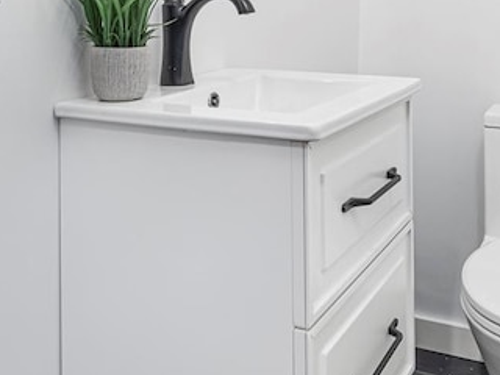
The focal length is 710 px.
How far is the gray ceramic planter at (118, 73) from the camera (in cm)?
109.8
